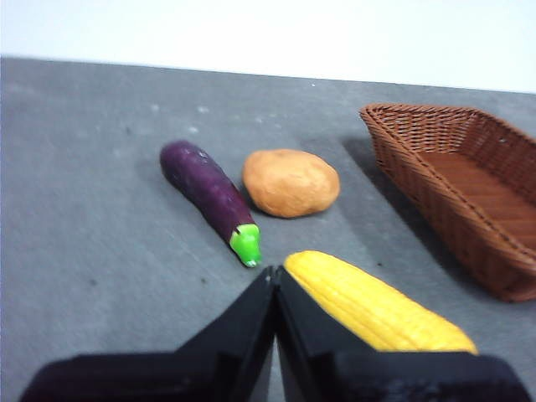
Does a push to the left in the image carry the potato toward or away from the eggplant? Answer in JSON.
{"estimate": "toward"}
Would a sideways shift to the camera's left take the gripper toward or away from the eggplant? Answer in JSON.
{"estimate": "toward"}
